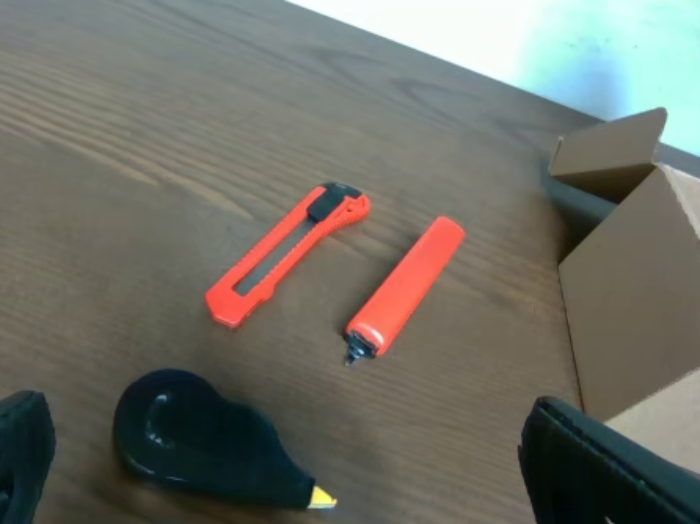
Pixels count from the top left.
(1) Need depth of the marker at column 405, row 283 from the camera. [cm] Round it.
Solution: 27 cm
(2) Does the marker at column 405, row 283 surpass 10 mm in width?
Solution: yes
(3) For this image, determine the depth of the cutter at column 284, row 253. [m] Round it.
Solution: 0.29 m
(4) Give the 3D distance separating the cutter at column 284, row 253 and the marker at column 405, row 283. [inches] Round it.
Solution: 3 in
